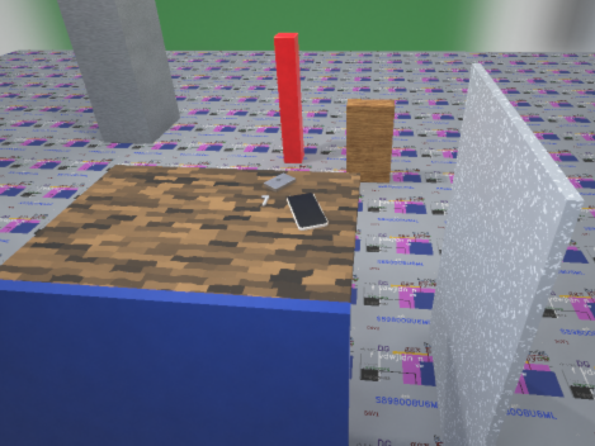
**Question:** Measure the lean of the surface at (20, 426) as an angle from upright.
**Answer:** about 0°

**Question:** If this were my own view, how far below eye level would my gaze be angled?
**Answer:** about 35°

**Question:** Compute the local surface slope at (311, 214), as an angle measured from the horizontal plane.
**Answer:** about 0°

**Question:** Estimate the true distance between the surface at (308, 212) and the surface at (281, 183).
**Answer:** about 165 millimetres

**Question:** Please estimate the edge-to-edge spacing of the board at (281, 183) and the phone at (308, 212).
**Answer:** about 48 millimetres

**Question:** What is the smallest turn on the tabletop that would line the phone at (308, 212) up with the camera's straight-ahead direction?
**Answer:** about 11°

